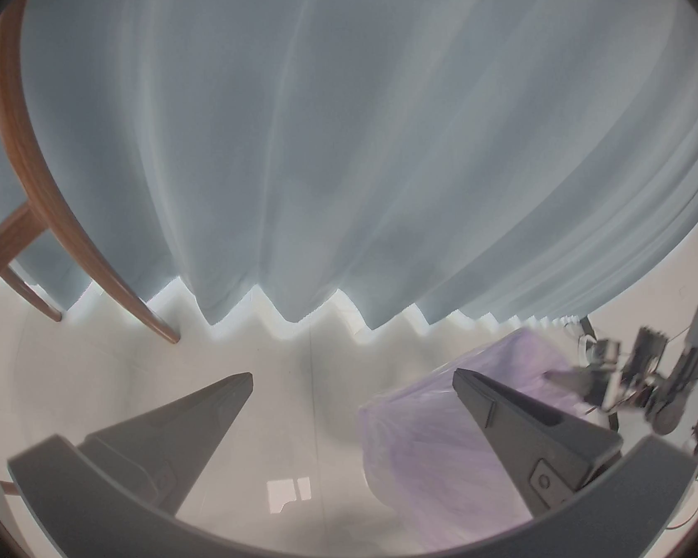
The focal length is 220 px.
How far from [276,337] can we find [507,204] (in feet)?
1.67

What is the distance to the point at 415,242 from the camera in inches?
14.29

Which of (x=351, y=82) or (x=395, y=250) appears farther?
(x=395, y=250)

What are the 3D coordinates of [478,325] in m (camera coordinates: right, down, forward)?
(0.512, 0.187, 0.773)

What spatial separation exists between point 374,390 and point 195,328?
1.464 feet

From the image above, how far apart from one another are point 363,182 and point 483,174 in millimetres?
183

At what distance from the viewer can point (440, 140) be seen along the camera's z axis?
0.24 metres

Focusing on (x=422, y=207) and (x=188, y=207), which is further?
(x=422, y=207)

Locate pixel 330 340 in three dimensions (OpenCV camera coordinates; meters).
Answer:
(-0.046, 0.154, 0.532)

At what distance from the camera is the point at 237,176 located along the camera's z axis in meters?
0.22

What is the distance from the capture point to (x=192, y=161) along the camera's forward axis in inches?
5.99

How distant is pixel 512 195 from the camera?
221 millimetres

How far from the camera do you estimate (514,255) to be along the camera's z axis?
39.5 cm

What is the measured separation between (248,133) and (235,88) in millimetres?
55

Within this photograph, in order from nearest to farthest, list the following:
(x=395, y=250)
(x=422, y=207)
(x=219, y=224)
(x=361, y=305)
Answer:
(x=219, y=224) → (x=422, y=207) → (x=395, y=250) → (x=361, y=305)

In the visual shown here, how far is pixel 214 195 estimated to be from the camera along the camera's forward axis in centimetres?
20.7

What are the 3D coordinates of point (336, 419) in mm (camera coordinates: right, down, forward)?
(-28, 312, 432)

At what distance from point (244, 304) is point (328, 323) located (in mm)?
215

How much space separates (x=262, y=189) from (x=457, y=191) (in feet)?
0.91

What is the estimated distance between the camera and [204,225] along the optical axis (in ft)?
0.74

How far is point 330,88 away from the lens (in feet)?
0.48

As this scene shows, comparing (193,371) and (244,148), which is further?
(193,371)

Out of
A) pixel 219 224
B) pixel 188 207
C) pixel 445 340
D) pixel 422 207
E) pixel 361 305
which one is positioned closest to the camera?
pixel 188 207
